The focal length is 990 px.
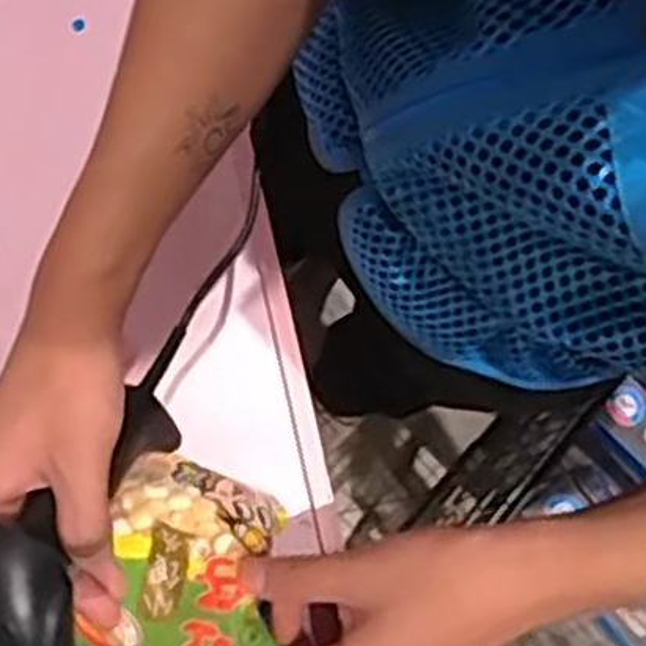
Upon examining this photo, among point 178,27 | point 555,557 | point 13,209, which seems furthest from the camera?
point 13,209

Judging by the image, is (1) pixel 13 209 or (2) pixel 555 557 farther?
(1) pixel 13 209

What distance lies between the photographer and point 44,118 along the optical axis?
0.655 metres

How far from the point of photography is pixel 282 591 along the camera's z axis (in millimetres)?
499

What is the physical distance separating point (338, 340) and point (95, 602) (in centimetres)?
101.4

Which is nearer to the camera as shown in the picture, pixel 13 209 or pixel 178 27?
pixel 178 27

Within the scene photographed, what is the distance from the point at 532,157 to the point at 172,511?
10.91 inches

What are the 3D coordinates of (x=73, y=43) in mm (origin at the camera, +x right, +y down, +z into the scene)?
(-176, -196, 663)

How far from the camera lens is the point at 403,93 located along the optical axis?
412mm

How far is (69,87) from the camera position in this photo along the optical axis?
66.1 cm

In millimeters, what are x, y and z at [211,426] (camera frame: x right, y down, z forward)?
(-73, 64, 645)

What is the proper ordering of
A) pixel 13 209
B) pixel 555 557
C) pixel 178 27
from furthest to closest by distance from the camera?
pixel 13 209, pixel 555 557, pixel 178 27

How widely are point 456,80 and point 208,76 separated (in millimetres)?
114

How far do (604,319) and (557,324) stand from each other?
0.021m

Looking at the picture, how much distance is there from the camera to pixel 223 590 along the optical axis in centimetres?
50.2

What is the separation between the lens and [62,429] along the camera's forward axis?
421mm

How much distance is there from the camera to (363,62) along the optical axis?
446 millimetres

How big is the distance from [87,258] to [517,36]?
0.204 metres

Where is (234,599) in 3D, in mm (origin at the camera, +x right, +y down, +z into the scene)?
(-45, 132, 503)

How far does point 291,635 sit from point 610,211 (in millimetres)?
293

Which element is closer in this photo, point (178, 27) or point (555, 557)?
point (178, 27)

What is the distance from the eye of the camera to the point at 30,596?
394 mm

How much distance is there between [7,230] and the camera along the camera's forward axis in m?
0.639
